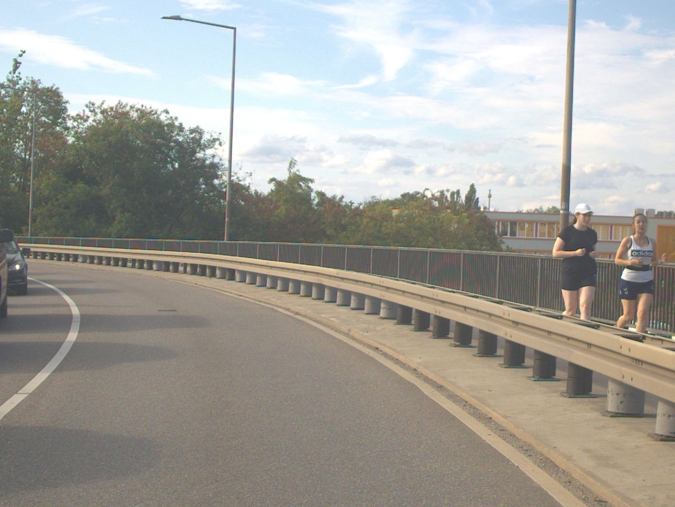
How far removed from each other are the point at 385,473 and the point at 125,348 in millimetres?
9900

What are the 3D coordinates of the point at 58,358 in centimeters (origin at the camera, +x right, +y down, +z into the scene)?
(-317, 119, 1756)

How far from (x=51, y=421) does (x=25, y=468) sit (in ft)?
7.44

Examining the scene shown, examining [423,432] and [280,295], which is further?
[280,295]

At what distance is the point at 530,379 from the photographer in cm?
1452

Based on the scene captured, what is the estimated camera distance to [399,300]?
855 inches

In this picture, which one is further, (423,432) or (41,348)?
(41,348)

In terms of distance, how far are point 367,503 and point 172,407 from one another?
4.73 m

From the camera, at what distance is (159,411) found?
41.6 ft

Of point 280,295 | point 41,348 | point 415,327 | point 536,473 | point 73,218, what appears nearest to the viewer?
point 536,473

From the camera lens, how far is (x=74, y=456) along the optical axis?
10365 millimetres

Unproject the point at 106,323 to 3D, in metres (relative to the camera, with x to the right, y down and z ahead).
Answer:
(-3.55, 1.07, 23.73)

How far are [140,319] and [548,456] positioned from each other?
15.5m

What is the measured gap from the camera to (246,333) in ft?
71.3

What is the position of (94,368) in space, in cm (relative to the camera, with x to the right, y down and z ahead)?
(-259, 122, 1646)

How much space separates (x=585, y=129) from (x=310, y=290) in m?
9.51

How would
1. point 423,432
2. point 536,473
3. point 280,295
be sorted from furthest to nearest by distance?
point 280,295, point 423,432, point 536,473

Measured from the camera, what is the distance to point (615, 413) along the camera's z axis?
12.0 metres

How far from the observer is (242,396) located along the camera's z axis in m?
13.9

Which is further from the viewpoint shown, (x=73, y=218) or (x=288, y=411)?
(x=73, y=218)

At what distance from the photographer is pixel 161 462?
10034 mm

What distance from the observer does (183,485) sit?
29.7 feet

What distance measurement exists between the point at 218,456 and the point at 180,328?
1223 centimetres
